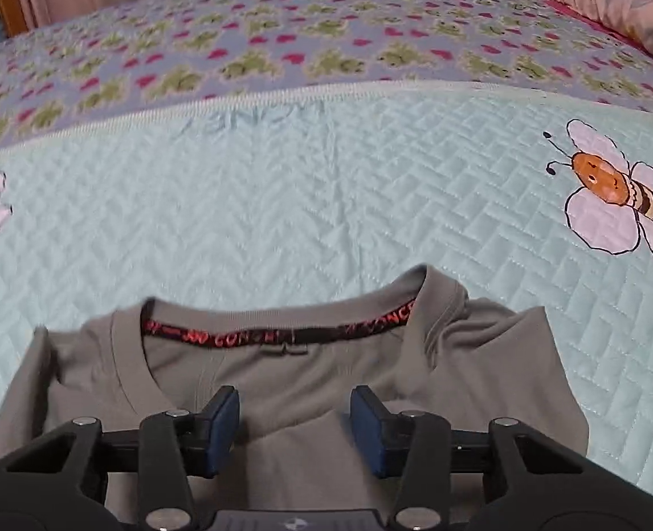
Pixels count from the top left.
In this photo, of the grey T-shirt near (290, 385) and the bed near (290, 197), the more distant one is the bed.
The point at (516, 103) is more remote from the camera than the point at (362, 218) by 4.6 in.
The Euclidean distance from the grey T-shirt near (290, 385) to the point at (416, 191) measures 6.3 in.
Between the point at (160, 147) and the point at (569, 418), the one that comes first in depth is the point at (569, 418).
The z-distance from the camera to the point at (113, 255) is 9.6 in.
By my estimate, the point at (416, 191) is 10.9 in from the camera.
